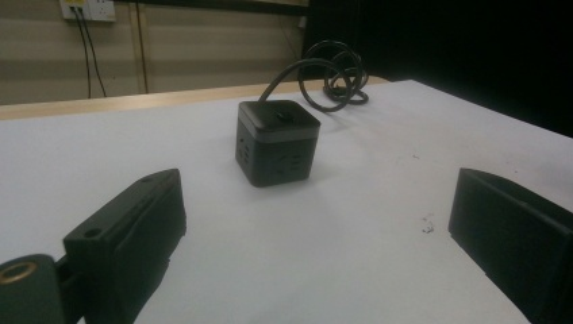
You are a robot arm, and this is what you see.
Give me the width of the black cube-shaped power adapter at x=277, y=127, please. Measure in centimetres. 7.0
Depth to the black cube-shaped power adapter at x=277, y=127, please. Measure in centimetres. 23.3
